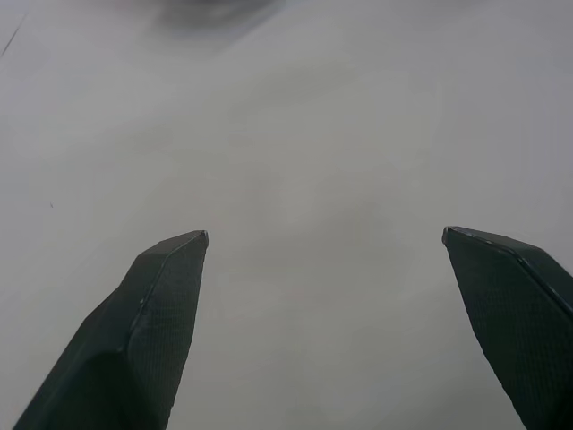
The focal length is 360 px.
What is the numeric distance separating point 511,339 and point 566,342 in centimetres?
1.4

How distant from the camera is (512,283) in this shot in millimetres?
71

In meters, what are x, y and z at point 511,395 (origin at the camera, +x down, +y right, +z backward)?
(0.037, 0.046, -0.071)

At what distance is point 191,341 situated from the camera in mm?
85

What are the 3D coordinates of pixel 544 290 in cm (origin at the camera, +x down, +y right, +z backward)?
(1.3, 4.6, -6.3)

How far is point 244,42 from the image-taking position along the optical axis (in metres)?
0.193

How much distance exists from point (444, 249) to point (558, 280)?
33 millimetres

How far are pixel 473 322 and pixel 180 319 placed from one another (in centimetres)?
6.9

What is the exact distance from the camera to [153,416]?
0.207ft

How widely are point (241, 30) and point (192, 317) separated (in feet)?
0.558

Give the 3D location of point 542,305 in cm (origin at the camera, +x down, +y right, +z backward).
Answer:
(1.6, 4.6, -6.3)

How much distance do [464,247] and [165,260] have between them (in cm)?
7.2

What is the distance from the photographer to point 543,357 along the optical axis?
0.205 feet

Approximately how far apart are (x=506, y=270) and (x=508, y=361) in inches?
0.74

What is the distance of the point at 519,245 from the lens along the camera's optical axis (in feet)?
0.242

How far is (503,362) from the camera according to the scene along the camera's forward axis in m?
0.074

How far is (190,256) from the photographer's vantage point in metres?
0.086

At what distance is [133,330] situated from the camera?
0.058 m
